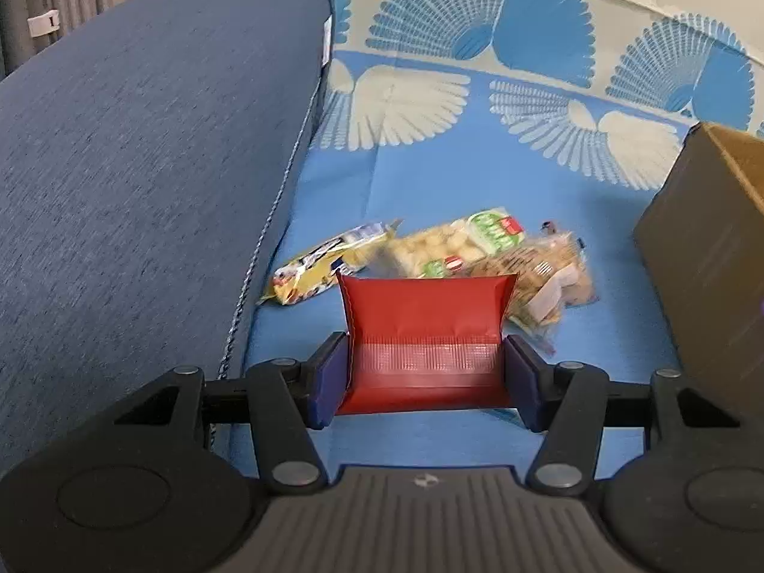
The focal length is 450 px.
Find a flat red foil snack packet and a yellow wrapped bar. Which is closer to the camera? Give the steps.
Flat red foil snack packet: at (424, 346), depth ≈ 14.1 cm
Yellow wrapped bar: at (322, 270), depth ≈ 28.8 cm
Comparison: 14.1 < 28.8
Answer: flat red foil snack packet
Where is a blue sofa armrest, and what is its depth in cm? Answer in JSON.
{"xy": [112, 195], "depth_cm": 13.2}
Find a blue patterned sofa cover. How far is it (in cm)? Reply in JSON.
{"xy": [442, 171], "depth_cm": 41.1}
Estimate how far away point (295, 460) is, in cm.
6.2
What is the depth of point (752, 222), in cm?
23.4
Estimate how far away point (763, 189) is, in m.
0.34
